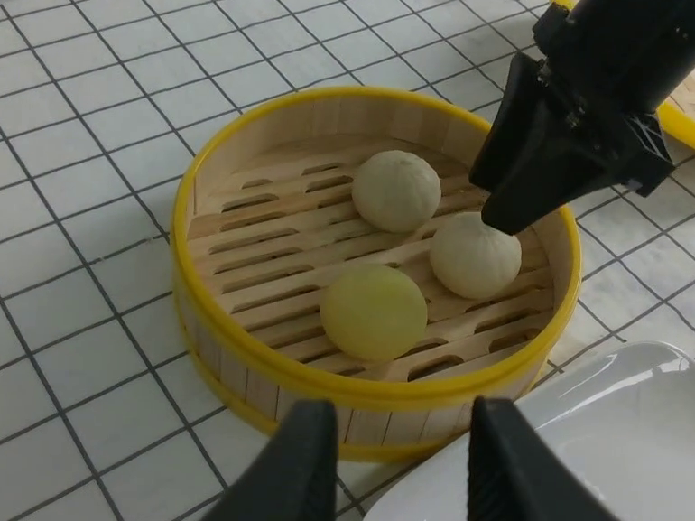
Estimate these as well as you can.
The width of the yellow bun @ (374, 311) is 2 inches.
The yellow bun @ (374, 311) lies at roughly 16 inches from the camera.
